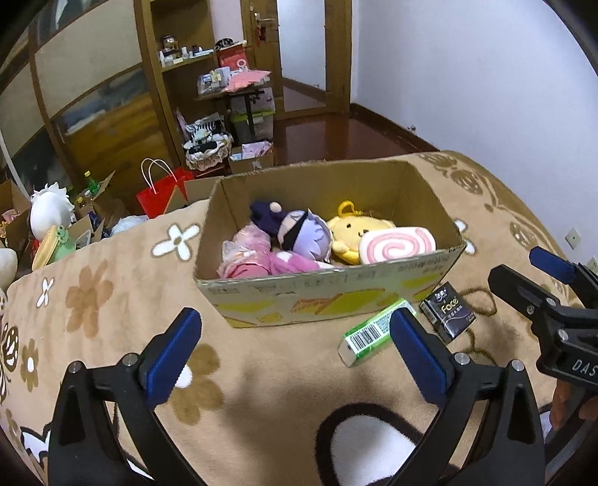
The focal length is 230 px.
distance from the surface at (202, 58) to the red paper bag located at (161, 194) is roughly seven hundred eighty-nine millimetres
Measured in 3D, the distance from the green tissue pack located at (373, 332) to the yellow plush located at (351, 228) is one hundred thirty-five millimetres.
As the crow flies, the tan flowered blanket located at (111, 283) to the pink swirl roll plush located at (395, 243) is four hundred sixteen millimetres.
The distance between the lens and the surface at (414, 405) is one hundred seventy-six millimetres.
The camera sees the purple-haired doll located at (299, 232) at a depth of two hundred fifty-seven millimetres.
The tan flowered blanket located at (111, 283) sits two hundred eighty-nine millimetres from the camera.
